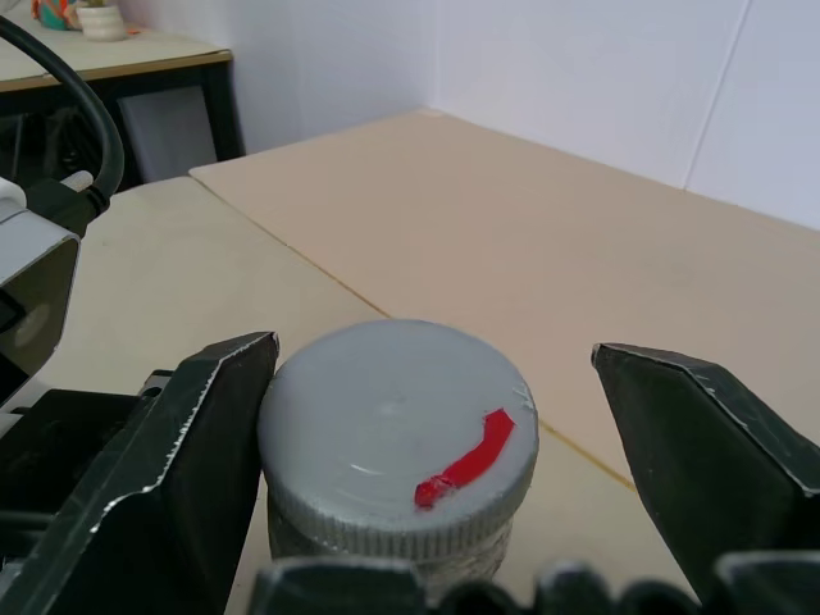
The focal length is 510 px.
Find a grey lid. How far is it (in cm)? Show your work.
Pixel: (382, 402)
Endpoints: (259, 440), (537, 440)
Apparent size = 537 - 259 = 278 px
Physical size ≈ 4.4 cm
Distance from the camera = focal length * physical size / apparent size = 510 * 4.4 / 278 = 8.1 cm
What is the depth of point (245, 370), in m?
0.081
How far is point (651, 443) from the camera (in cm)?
8.0
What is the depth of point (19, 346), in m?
0.104
